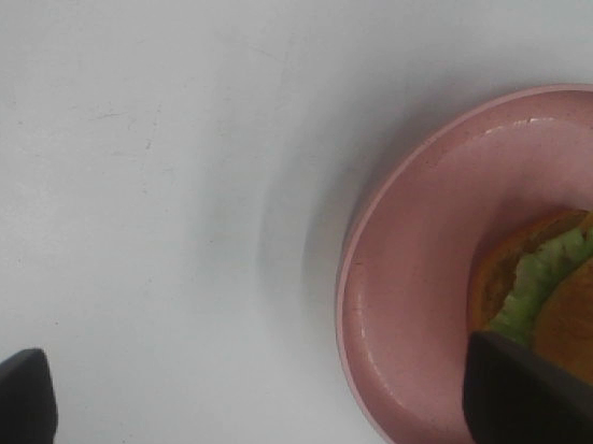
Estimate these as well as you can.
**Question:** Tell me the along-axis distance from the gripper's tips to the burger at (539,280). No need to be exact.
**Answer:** roughly 11 cm

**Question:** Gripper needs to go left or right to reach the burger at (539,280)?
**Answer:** right

